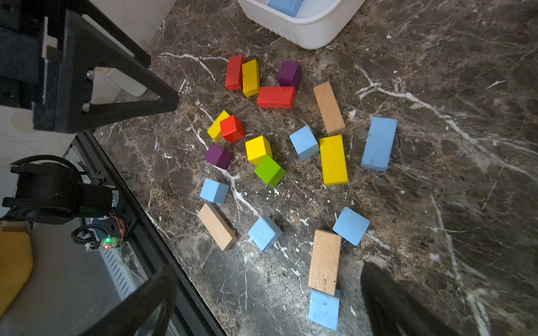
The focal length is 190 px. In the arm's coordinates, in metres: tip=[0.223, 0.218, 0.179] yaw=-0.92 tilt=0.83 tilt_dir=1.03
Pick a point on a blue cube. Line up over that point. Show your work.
Blue cube: pixel (264, 233)
Spot straight below the gripper: (313, 248)
Offset right in the image ≈ -0.063 m
Offset up in the image ≈ 0.014 m
Image right, in the arm's axes = (cos(yaw), sin(yaw)) = (cos(-0.92), sin(-0.92)) = (0.606, -0.796)
Image up, in the arm's axes = (-sin(yaw), cos(yaw)) = (0.796, 0.606)
Move = offset right × image right + offset up × image up = -0.063 × (0.606, -0.796) + 0.014 × (0.796, 0.606) = (-0.027, 0.059) m
Target = tip + move = (0.223, 0.218) + (-0.027, 0.059) = (0.196, 0.277) m
Distance to move = √((-0.027)² + 0.059²) = 0.065 m
Lined up to begin with (within 0.02 m)? 0.065 ≥ 0.02, so no
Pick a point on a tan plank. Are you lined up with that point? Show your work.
Tan plank: pixel (326, 249)
Spot straight below the gripper: (313, 248)
Offset right in the image ≈ 0.014 m
Offset up in the image ≈ 0.000 m
Image right, in the arm's axes = (cos(yaw), sin(yaw)) = (cos(-0.92), sin(-0.92)) = (0.606, -0.796)
Image up, in the arm's axes = (-sin(yaw), cos(yaw)) = (0.796, 0.606)
Move = offset right × image right + offset up × image up = 0.014 × (0.606, -0.796) + 0.000 × (0.796, 0.606) = (0.008, -0.011) m
Target = tip + move = (0.223, 0.218) + (0.008, -0.011) = (0.231, 0.207) m
Distance to move = √(0.008² + (-0.011)²) = 0.014 m
Lined up (within 0.02 m)? 0.014 < 0.02, so yes
